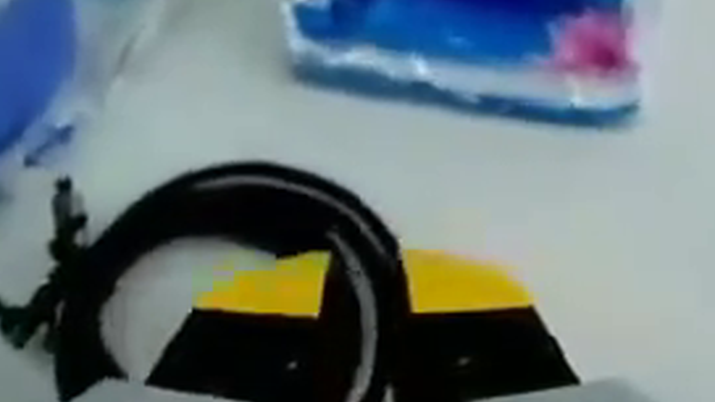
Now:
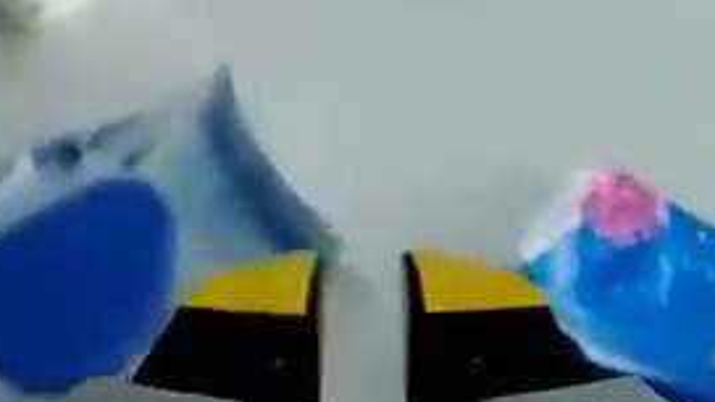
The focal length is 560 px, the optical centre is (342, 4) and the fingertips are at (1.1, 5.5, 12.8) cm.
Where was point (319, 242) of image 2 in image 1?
out of view
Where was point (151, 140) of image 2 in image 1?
out of view
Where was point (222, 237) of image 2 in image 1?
out of view
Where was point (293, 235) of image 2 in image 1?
out of view
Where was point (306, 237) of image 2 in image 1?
out of view
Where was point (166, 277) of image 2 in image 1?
[71, 35]
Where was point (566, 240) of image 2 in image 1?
out of view
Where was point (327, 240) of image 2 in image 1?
out of view
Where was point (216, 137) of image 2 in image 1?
out of view
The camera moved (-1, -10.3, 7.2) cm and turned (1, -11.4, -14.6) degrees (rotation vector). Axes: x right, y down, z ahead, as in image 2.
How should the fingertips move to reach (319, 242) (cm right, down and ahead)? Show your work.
Same point in image 1: out of view, so can't triangulate
Depth ≈ 15.7 cm
Right of the camera ≈ -0.7 cm
Down from the camera ≈ 7.1 cm
Offset = (right, down, depth) - fingertips = (-0.7, 7.1, 15.7) - (1.1, 5.5, 12.8) = (-1.8, 1.6, 2.9) cm
If I closed now, would that point be between the fingertips? no
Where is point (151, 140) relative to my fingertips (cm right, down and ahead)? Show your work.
Same point in image 1: out of view, so can't triangulate
Depth ≈ 21.1 cm
Right of the camera ≈ -7.7 cm
Down from the camera ≈ 5.5 cm
Offset = (right, down, depth) - fingertips = (-7.7, 5.5, 21.1) - (1.1, 5.5, 12.8) = (-8.8, 0.0, 8.3) cm
If I closed now, would that point be between the fingertips? no
